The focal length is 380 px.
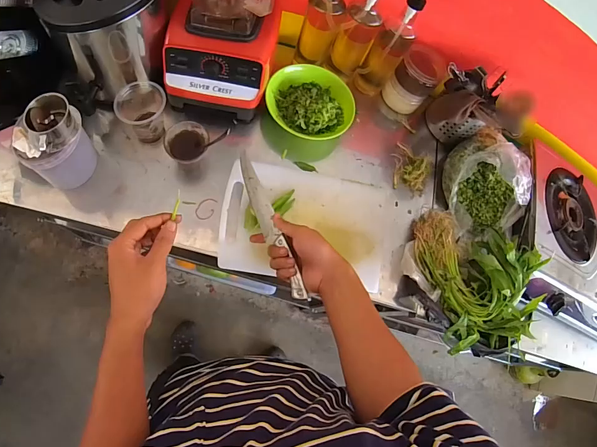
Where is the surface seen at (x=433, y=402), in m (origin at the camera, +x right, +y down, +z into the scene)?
(0.154, 0.182, 0.360)

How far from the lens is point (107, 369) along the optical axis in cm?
35.5

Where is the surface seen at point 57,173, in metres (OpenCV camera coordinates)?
(-0.438, -0.107, 0.605)

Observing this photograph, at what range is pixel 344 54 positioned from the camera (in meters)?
0.714

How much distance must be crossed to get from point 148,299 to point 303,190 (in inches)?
15.30

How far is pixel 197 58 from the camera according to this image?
1.961ft

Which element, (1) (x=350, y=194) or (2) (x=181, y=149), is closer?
(2) (x=181, y=149)

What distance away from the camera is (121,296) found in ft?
1.244

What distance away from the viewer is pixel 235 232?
67.3 cm

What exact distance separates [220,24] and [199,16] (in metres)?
0.038

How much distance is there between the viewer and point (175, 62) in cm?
59.9

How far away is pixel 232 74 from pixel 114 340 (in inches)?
18.52

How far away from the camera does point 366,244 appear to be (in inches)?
28.16

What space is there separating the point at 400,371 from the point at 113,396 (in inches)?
13.53

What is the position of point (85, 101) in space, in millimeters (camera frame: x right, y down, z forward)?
(-359, -230, 575)

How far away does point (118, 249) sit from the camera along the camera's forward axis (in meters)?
0.400

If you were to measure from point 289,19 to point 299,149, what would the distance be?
0.290m

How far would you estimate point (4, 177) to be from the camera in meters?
0.599

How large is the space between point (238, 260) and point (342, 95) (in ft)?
1.262

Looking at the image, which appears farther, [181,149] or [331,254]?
[181,149]
